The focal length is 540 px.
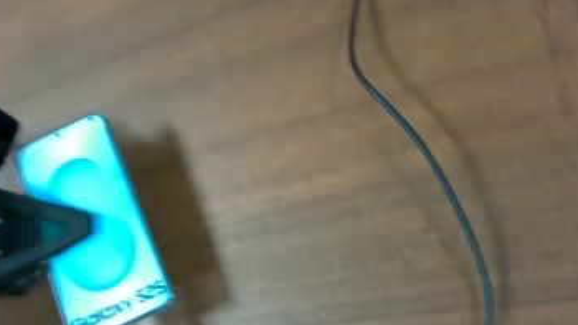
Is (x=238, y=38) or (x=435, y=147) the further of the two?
(x=238, y=38)

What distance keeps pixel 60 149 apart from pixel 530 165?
299 millimetres

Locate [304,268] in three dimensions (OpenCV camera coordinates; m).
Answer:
(0.010, 0.067, 0.341)

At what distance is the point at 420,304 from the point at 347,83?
0.149 metres

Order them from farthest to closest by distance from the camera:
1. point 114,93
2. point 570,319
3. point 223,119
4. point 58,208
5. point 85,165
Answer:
point 114,93 → point 223,119 → point 85,165 → point 58,208 → point 570,319

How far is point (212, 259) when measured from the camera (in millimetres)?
364

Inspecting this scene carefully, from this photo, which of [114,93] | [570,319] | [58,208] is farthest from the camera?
[114,93]

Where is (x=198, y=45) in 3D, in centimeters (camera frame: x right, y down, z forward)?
(-6.9, -9.0, 41.0)

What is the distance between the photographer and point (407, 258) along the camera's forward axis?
322 millimetres

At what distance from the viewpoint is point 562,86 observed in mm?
317

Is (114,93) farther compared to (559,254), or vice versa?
(114,93)

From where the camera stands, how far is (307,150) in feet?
1.179

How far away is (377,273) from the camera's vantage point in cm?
32.6

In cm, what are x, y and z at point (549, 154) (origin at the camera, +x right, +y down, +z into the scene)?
(14.8, -0.5, 31.0)

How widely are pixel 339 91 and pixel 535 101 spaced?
0.120m

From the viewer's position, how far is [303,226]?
34.8 cm

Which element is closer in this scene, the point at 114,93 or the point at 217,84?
the point at 217,84

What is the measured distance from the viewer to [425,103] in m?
0.341

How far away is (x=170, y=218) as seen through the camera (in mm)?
382

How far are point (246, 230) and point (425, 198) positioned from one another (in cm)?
11.8

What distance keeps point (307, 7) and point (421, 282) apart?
20.5 centimetres

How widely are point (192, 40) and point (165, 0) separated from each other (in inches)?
1.87

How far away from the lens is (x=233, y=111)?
15.19 inches
